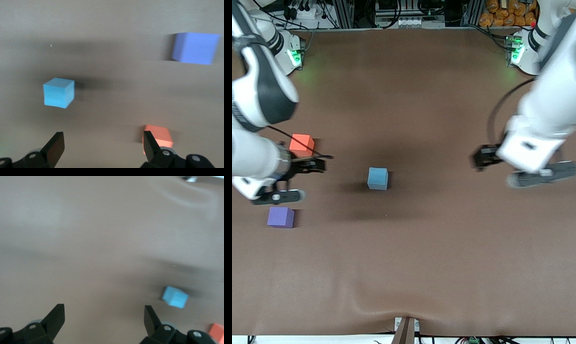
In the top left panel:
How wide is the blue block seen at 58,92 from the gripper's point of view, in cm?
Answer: 8.4
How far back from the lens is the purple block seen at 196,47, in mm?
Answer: 267
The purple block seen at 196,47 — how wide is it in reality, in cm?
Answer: 5.9
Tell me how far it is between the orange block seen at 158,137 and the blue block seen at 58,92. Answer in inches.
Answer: 11.4
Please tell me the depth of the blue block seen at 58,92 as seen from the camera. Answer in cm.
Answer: 34.2
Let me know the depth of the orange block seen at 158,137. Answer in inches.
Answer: 14.5
